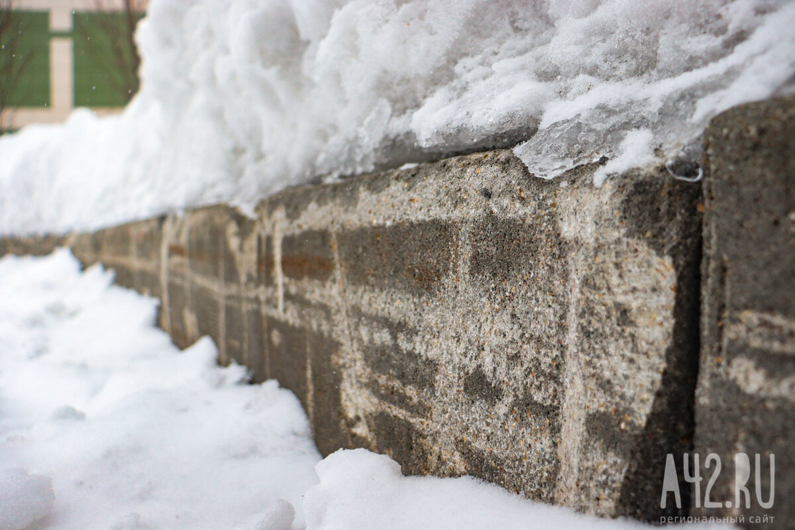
Q1. Let me know the depth of the gray concrete block at pixel (493, 322). [mm] Digits only.
A1. 613

